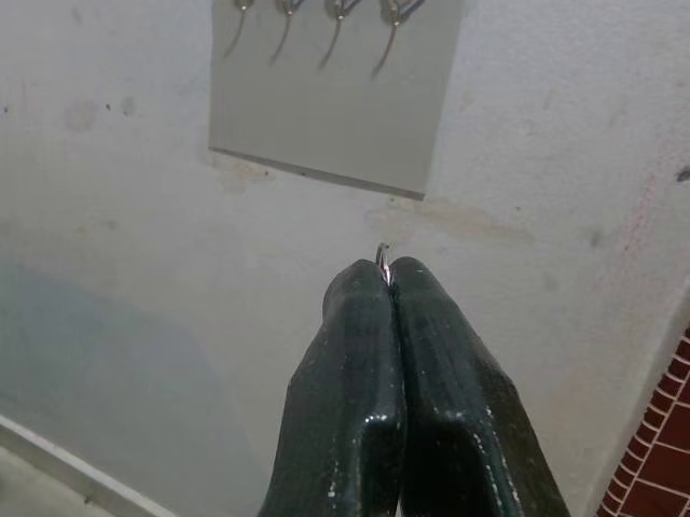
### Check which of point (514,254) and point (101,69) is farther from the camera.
Point (101,69)

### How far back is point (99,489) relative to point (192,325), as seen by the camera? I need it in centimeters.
27.0 centimetres

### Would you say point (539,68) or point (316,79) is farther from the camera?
Point (316,79)

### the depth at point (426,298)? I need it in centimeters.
7.5 centimetres

